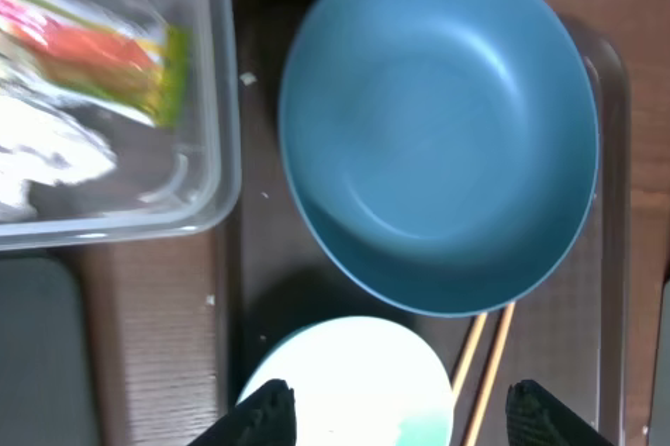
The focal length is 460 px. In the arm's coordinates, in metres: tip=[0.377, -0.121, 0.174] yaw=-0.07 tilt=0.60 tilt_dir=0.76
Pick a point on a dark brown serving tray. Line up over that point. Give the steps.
Dark brown serving tray: pixel (290, 290)
Going straight down, the gripper lands at: (261, 293)
Error right in the image ~ 0.016 m
Error up in the image ~ 0.001 m
Image right, in the arm's axes = (cos(yaw), sin(yaw)) = (cos(-0.07), sin(-0.07)) = (0.998, -0.070)
Image up, in the arm's axes = (-sin(yaw), cos(yaw)) = (0.070, 0.998)
Move = error right * image right + error up * image up = 0.016 * (0.998, -0.070) + 0.001 * (0.070, 0.998) = (0.016, 0.000) m
New position = tip + move = (0.377, -0.121) + (0.016, 0.000) = (0.393, -0.121) m
Distance to move = sqrt(0.016**2 + 0.000**2) = 0.016 m
Lined up before the move (within 0.02 m)? 0.016 < 0.02, so yes
